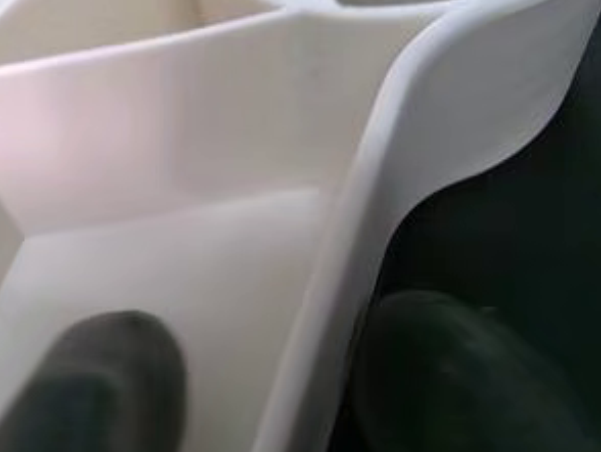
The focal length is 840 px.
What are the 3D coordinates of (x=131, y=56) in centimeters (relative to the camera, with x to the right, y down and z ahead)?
(-2.1, -2.1, 10.4)

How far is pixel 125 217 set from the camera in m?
0.13

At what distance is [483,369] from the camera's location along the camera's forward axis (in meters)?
0.08

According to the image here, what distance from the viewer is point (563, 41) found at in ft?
0.37

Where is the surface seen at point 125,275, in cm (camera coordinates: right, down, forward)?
(-2.7, 0.8, 12.6)

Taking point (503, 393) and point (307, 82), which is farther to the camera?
point (307, 82)

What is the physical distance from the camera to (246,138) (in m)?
0.12

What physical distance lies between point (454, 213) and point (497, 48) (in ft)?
0.10

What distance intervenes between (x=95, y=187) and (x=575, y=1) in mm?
70

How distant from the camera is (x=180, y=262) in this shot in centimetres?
12.5

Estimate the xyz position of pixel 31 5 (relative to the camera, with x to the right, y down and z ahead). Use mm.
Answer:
(-38, -31, 116)

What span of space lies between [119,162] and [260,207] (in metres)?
0.02

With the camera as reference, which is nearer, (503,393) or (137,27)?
(503,393)

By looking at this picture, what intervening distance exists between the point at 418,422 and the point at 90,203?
0.229 feet

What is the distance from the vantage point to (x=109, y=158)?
0.12 m

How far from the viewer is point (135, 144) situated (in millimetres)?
118

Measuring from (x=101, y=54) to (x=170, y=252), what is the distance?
34mm

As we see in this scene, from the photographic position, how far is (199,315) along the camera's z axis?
120 millimetres

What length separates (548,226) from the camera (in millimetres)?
126
